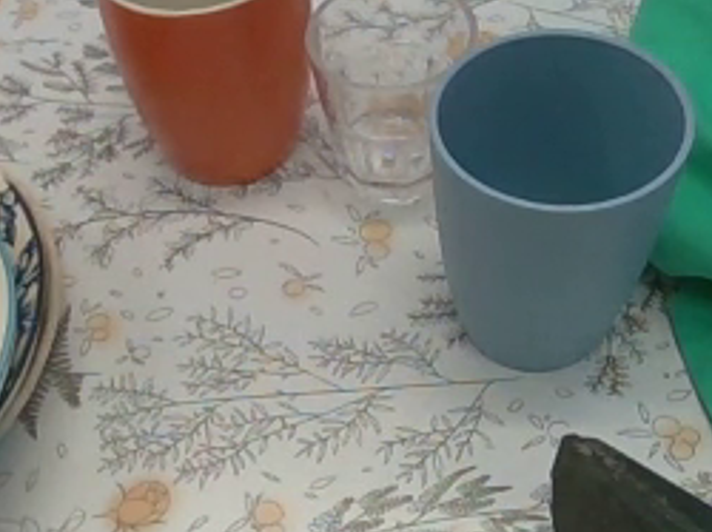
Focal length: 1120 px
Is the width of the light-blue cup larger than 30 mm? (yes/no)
Yes.

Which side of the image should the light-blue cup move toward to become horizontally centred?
Left.

